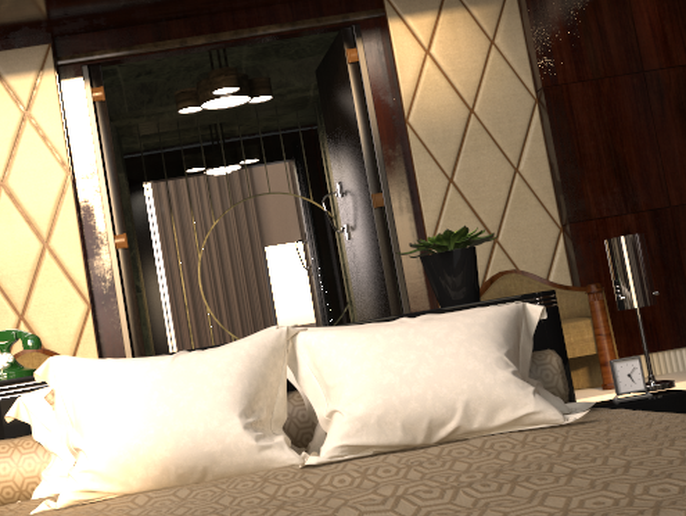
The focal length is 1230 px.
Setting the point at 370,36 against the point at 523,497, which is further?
the point at 370,36

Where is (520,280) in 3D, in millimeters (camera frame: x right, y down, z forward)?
(757, 97, 5329)

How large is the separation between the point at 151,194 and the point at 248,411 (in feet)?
16.4

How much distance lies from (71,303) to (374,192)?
145cm

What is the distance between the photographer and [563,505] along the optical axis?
137 cm

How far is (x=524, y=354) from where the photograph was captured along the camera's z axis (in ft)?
8.40

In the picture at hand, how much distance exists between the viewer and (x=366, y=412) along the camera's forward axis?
7.67 ft

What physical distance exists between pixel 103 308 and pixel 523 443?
3550mm

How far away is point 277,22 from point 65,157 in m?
1.15

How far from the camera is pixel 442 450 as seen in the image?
212cm

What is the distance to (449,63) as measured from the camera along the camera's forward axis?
5.51m

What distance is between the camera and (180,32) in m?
5.54

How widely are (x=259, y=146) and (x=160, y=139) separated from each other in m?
0.60

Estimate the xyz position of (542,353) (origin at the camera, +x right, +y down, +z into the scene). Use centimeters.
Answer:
(48, 23, 299)

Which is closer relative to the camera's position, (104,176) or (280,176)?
(104,176)

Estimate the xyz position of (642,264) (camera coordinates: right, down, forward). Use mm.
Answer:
(735, 15, 3082)

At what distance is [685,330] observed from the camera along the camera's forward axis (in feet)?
17.8

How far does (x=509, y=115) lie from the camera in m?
5.52

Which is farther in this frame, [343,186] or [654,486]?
[343,186]

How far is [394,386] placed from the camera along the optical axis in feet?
7.74

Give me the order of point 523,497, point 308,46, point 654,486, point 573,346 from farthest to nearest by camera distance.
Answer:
point 308,46, point 573,346, point 523,497, point 654,486

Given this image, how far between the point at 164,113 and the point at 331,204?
1.13 metres

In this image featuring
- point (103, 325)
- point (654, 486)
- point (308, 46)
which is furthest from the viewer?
point (308, 46)
